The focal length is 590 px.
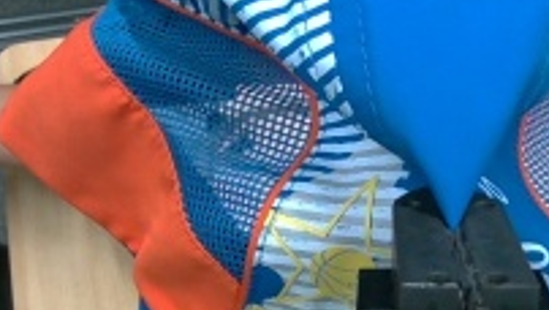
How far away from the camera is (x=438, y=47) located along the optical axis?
0.113m

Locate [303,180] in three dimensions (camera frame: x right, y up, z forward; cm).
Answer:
(0.6, -0.6, 12.8)

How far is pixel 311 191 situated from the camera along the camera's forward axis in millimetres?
127

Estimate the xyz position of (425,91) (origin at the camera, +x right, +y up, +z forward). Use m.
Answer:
(0.028, 0.012, 0.110)

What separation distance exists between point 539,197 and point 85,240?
42.4 centimetres

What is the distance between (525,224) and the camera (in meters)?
0.121

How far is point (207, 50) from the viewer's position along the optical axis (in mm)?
134

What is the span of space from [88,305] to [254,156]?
1.214ft

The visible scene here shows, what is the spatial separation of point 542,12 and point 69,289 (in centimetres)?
43.1

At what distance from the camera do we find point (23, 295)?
0.468m

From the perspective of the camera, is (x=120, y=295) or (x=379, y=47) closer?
(x=379, y=47)

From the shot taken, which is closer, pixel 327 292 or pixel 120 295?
pixel 327 292

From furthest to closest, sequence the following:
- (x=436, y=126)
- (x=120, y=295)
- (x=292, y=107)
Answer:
1. (x=120, y=295)
2. (x=292, y=107)
3. (x=436, y=126)

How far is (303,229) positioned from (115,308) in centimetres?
36.9

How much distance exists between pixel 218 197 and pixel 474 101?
0.063m

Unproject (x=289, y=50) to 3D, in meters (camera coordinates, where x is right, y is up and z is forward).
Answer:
(0.003, 0.019, 0.113)

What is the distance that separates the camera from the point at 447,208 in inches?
3.96

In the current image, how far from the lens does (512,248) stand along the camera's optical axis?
0.084 meters

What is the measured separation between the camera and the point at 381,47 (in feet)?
0.372

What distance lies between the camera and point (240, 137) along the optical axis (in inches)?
5.39

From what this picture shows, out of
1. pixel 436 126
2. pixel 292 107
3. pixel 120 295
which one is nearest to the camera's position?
pixel 436 126

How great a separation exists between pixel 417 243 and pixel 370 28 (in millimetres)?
46
